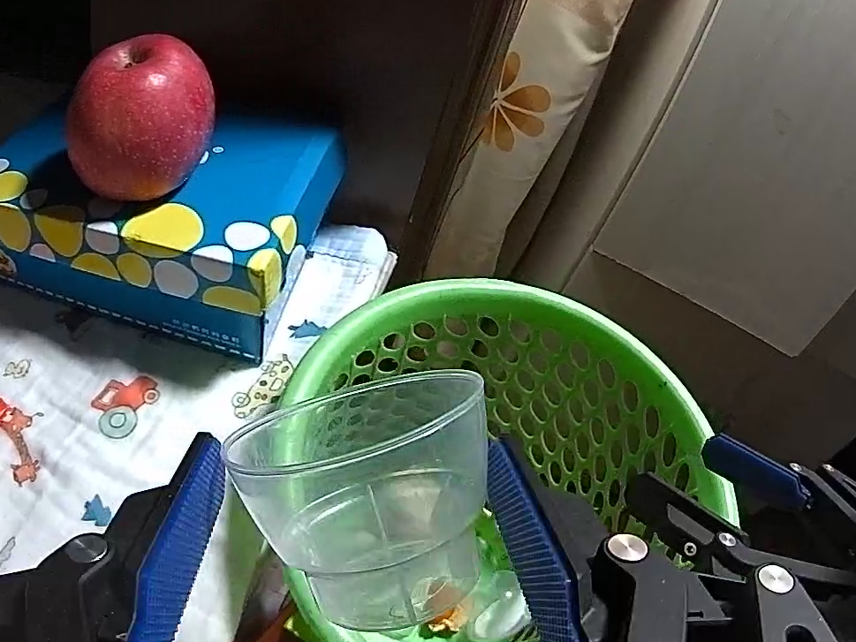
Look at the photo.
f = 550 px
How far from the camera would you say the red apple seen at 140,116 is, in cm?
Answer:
23.7
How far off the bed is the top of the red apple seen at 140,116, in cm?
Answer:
15.8
